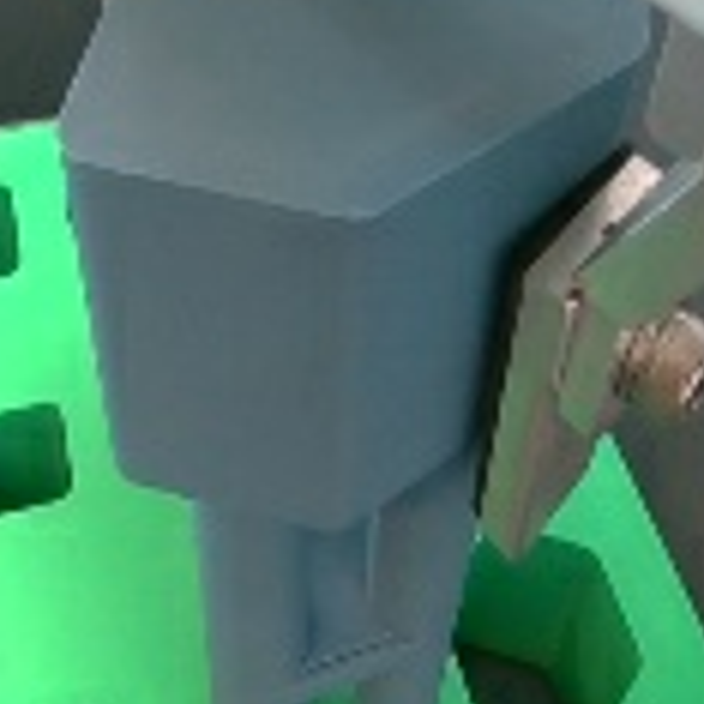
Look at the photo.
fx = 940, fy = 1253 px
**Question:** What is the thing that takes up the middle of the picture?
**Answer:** a blue-grey angular block with narrower legs below

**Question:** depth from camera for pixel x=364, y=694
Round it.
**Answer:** ~20 cm

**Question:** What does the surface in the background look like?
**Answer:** It is a bright green surface with openings cut into it, and darker grey areas show beyond it.

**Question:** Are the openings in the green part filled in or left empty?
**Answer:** The openings in the green part look empty.

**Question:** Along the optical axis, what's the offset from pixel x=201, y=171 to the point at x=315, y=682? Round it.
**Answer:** ~7 cm

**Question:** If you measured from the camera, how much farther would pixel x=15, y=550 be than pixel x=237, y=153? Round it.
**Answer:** ~13 cm

